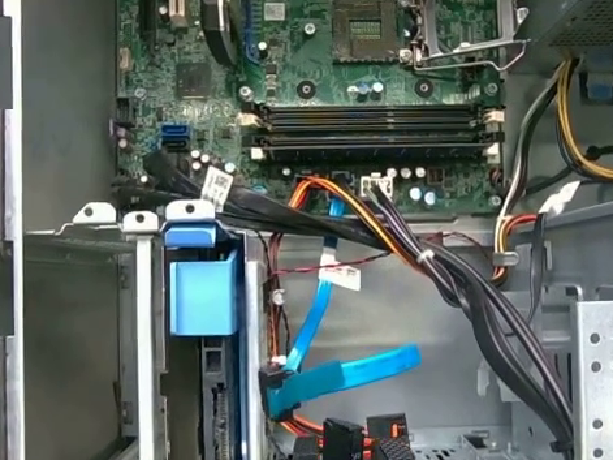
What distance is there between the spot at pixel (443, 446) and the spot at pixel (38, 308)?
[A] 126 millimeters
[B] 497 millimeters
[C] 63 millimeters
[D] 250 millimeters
[D]

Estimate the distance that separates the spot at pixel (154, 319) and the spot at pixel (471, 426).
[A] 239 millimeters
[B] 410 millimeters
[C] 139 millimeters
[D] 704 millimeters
[A]

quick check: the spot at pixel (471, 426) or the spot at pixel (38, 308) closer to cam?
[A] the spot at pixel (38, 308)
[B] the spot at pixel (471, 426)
[A]

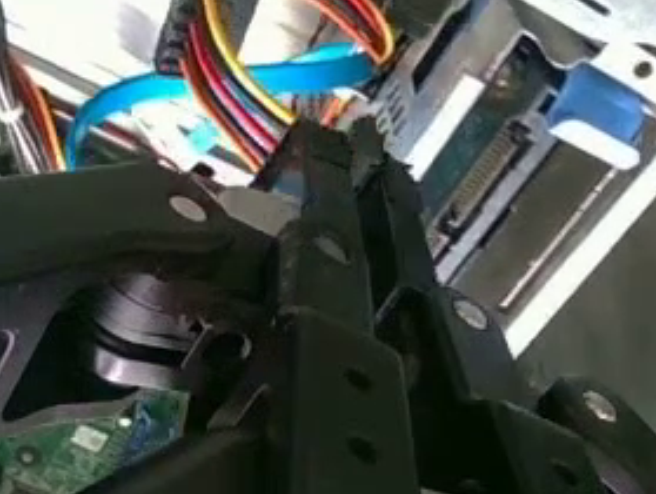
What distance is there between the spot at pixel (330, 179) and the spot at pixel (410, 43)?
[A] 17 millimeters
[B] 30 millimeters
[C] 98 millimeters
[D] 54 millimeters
[C]

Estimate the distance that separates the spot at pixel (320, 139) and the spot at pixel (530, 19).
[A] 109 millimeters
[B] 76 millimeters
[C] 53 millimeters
[C]

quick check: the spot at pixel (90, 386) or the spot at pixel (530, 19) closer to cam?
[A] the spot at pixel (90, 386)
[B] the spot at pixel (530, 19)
[A]

